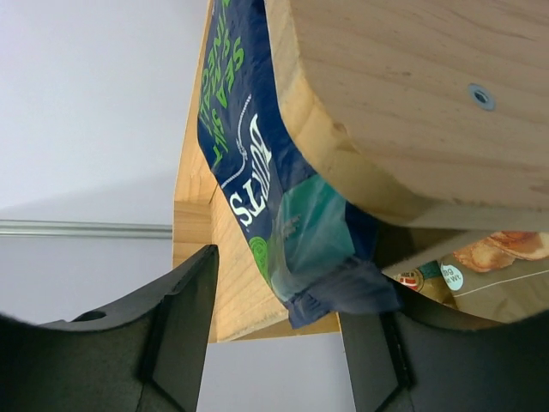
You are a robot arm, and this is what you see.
How far is the bag at (311, 240) from the end of the gripper fingers in cm? Roughly is fine. Write numbers in words. -> Six centimetres.
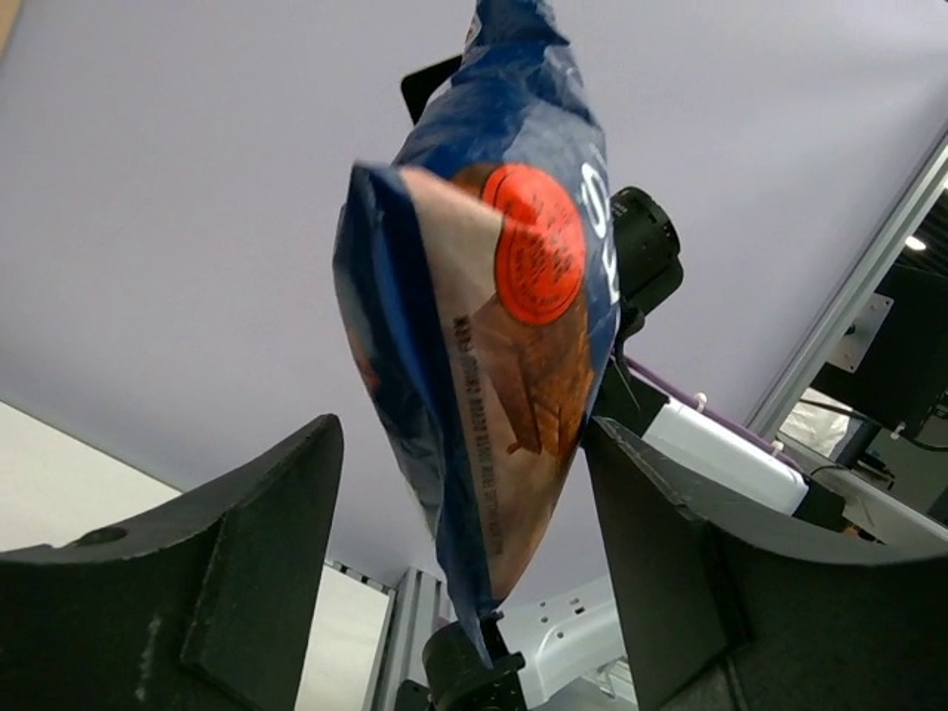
How far is the chip bag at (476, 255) from the end of the gripper fingers in cm? Roughly is fine. Write numbers in words. -> Seven centimetres.
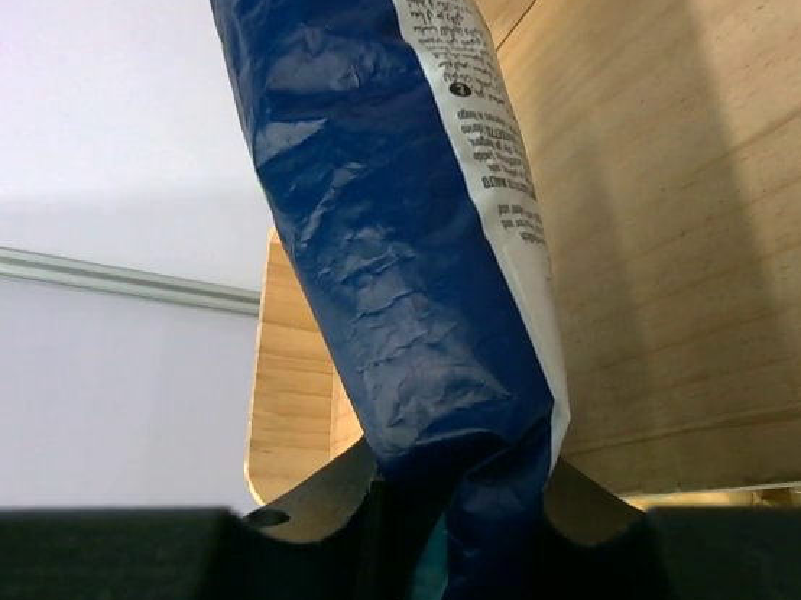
How far is the bag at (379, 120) from the end of the gripper fingers in cm? Roughly is fine. Write numbers in words. -> Eight centimetres.
